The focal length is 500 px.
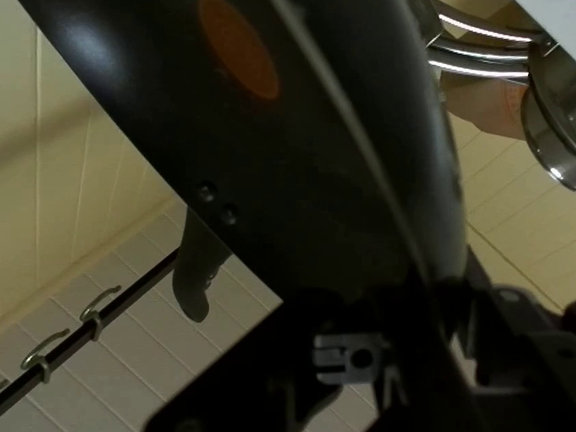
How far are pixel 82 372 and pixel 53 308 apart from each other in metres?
0.16

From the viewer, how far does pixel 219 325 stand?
1246 mm

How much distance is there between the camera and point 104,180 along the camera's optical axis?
3.129ft

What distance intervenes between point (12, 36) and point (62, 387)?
0.80m

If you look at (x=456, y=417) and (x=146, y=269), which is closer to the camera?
(x=456, y=417)

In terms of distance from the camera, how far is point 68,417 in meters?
1.07

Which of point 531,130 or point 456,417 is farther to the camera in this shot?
point 531,130

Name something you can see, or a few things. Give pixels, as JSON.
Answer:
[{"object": "hook rail", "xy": [72, 345]}]

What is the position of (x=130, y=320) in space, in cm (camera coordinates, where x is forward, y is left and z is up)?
(118.2, 35.1, -23.6)

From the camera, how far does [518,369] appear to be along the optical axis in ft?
0.34

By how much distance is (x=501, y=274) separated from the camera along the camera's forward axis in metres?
1.60

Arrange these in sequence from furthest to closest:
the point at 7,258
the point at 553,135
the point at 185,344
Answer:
the point at 185,344 > the point at 7,258 > the point at 553,135

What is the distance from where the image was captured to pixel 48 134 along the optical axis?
703 millimetres

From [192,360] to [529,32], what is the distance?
3.191 feet

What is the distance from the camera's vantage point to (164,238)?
4.261ft

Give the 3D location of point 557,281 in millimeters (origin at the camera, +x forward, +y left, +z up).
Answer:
(1487, -840, -205)

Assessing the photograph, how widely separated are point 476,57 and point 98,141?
57.6 cm

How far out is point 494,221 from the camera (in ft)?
4.92
